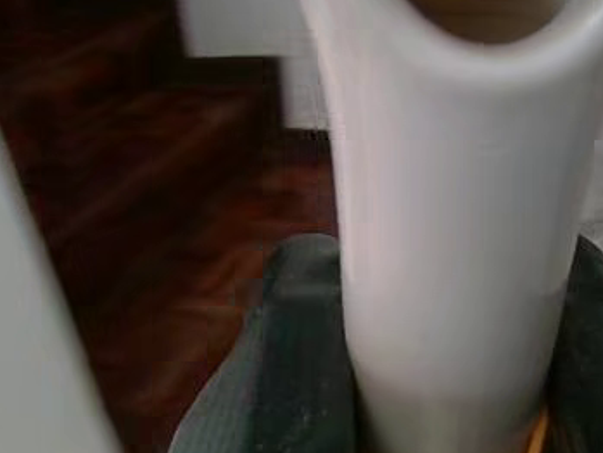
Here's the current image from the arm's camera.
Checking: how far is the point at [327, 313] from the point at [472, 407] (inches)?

0.6 inches

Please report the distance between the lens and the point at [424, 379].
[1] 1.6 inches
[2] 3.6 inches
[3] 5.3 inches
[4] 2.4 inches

[4] 2.4 inches

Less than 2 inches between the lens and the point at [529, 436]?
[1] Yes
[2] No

[2] No

